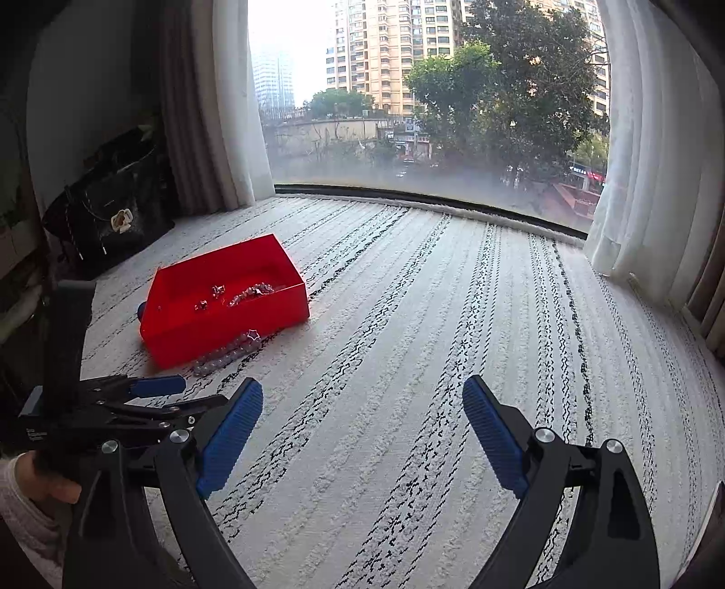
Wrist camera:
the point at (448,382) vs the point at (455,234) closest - The point at (448,382)
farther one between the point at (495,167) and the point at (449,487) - The point at (495,167)
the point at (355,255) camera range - 0.463 meters
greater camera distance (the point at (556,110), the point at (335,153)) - The point at (335,153)
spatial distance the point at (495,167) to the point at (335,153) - 0.433 meters
